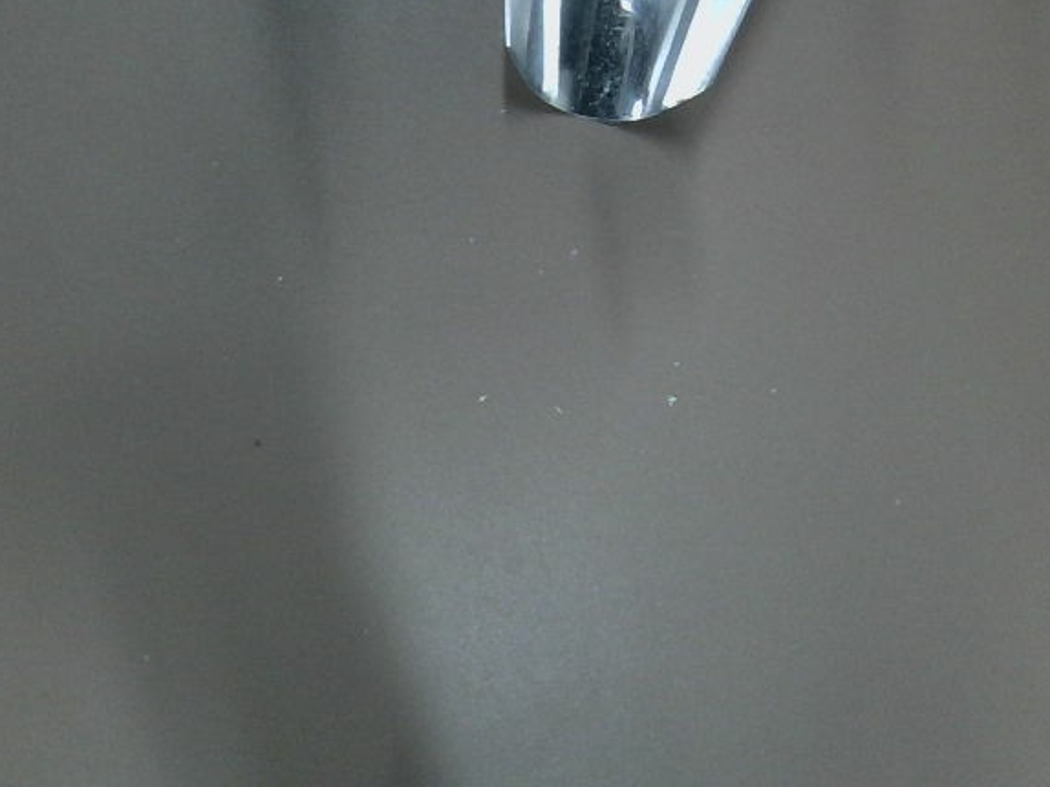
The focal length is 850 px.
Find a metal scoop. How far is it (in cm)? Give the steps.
Pixel: (644, 11)
Endpoints: (503, 16), (745, 16)
Apparent size = 745 − 503 = 242 px
Actual size ≈ 8.0 cm
Depth = focal length × actual size / apparent size = 850 × 8.0 / 242 = 28.1 cm
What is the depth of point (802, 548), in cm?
31.2
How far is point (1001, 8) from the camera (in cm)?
29.7
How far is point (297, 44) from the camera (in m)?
0.28
